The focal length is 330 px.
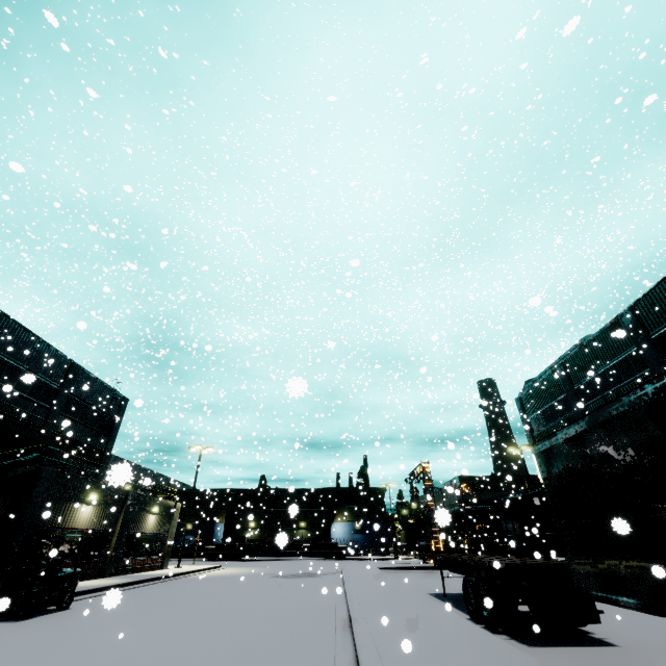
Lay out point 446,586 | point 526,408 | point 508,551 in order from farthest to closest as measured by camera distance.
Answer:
point 526,408, point 508,551, point 446,586

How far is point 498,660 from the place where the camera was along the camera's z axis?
17.5 ft

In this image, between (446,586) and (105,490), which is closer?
(446,586)

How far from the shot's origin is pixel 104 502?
20719 mm

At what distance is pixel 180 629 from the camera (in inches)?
348

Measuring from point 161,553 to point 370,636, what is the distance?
28.2 m

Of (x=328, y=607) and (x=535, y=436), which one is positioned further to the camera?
(x=535, y=436)

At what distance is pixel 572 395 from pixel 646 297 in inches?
389

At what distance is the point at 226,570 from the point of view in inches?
1139

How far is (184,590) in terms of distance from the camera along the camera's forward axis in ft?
53.9

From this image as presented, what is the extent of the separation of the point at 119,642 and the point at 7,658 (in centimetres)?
196

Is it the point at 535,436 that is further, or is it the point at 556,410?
the point at 535,436

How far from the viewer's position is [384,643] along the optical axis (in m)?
6.30

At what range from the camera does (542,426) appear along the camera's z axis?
3228 cm

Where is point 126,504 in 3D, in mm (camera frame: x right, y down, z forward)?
(-13976, 11582, 22531)

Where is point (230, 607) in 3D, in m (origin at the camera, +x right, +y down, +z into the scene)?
(-3.66, 9.79, 11.89)

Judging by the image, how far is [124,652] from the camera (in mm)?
6875

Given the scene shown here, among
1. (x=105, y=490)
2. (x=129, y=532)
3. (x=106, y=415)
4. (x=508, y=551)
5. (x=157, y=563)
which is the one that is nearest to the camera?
(x=105, y=490)

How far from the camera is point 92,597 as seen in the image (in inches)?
564

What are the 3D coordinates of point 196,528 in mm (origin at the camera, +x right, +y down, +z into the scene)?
(-24733, 35266, 60188)

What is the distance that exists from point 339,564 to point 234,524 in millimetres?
24020

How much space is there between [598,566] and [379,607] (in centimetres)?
670

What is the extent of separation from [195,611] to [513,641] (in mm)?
9734
